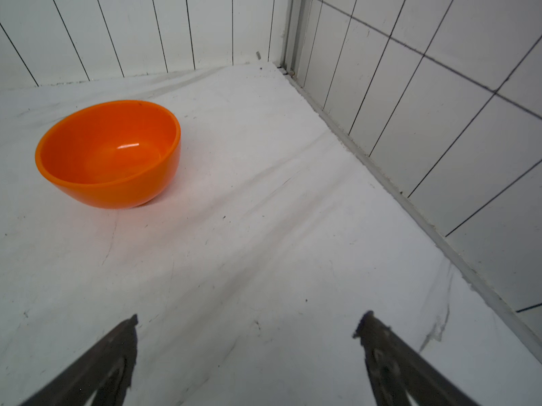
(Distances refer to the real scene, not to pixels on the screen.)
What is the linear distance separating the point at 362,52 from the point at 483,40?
0.140 m

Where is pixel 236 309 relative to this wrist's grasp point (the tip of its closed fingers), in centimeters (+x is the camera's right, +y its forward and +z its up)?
(-1.6, 6.8, -2.1)

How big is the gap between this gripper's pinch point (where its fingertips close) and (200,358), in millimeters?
74

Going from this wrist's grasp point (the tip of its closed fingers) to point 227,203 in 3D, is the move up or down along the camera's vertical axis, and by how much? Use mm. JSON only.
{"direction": "up", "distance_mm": 50}

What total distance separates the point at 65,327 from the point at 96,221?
83 mm

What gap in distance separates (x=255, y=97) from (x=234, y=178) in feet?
0.572

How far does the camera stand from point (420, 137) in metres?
0.281

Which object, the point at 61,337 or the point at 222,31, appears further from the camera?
the point at 222,31

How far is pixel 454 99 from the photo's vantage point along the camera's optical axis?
0.807 feet

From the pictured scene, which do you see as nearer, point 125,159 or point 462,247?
point 125,159

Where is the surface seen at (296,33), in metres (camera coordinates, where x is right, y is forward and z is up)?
(0.045, 0.430, 0.294)

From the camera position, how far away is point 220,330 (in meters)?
0.154

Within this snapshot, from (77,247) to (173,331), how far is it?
0.108 meters

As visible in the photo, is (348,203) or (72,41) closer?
(348,203)

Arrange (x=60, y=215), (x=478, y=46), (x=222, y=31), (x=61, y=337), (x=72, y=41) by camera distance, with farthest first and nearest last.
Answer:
(x=222, y=31) > (x=72, y=41) > (x=478, y=46) > (x=60, y=215) > (x=61, y=337)

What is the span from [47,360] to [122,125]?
0.611 feet

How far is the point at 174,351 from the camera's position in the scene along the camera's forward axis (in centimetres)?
14.3

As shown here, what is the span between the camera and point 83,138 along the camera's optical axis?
0.196m

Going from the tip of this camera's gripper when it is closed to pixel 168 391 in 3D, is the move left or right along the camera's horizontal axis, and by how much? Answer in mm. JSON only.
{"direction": "left", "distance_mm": 52}

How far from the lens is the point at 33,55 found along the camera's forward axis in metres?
0.304

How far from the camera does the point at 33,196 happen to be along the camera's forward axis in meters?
0.198

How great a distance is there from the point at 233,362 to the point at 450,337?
6.03 inches

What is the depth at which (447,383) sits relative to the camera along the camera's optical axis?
68 mm

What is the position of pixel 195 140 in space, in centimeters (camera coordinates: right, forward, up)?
(-9.4, 27.2, 7.1)

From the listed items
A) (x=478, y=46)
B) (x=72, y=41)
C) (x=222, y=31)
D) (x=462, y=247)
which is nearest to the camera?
(x=478, y=46)

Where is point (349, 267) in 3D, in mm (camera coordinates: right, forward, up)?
(63, 195, -50)

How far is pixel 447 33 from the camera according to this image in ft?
0.789
